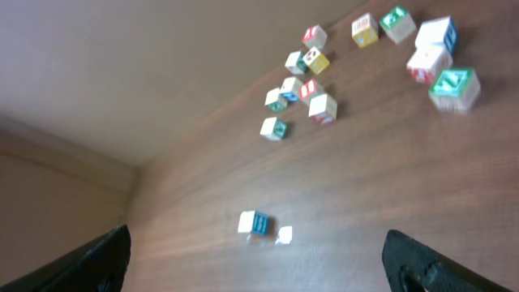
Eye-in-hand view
The lateral and vertical move bringing the gripper in line with the green-marked cube at <455, 89> is 20 centimetres right and 1 centimetre up.
The lateral shift required before the jaws line up with the pale cube at <323, 105> is 10 centimetres right.
Along the tool axis, the pale cube at <323, 105> sits beyond the tool tip by 31 centimetres.
